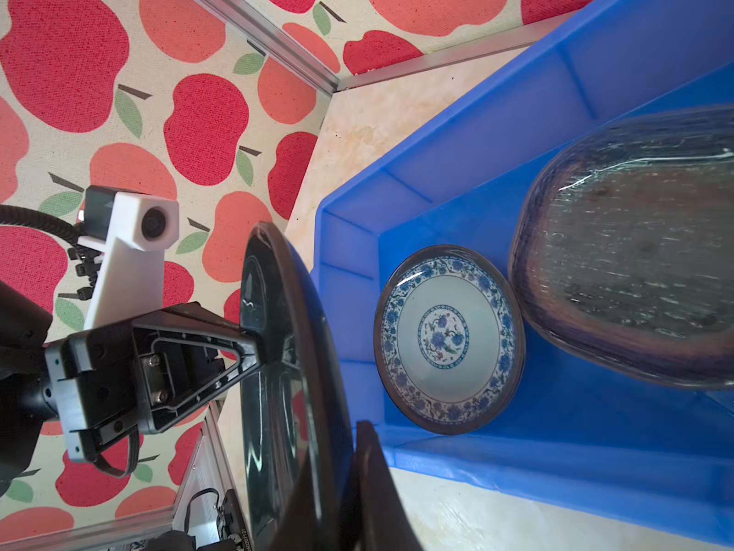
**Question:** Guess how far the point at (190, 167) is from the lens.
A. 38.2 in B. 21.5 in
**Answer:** B

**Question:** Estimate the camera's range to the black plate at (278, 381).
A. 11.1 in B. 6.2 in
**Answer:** B

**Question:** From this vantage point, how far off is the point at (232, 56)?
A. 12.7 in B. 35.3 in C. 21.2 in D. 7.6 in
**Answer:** C

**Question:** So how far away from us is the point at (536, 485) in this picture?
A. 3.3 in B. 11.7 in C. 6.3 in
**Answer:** C

